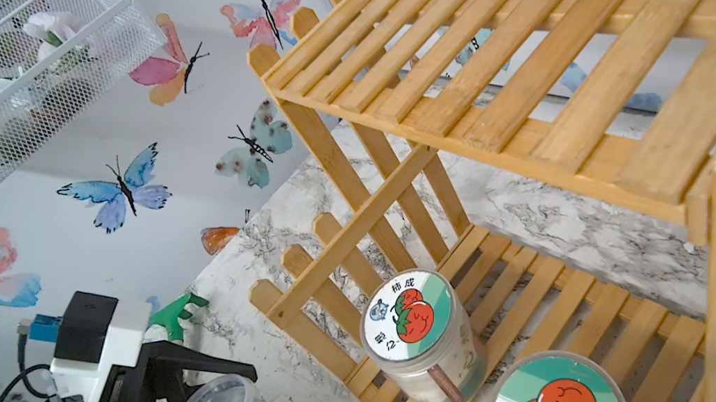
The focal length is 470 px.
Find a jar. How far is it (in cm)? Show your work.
Pixel: (417, 335)
Edge pixels: (378, 365), (469, 320)
Size in the image = sqrt((469 - 378)^2 + (365 - 320)^2) = 102 px
True size ≈ 7.7 cm
Distance from the camera = focal length * true size / size in the image = 470 * 7.7 / 102 = 35.5 cm
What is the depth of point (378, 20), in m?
0.306
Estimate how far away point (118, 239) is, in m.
0.715
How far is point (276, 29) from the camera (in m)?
0.780
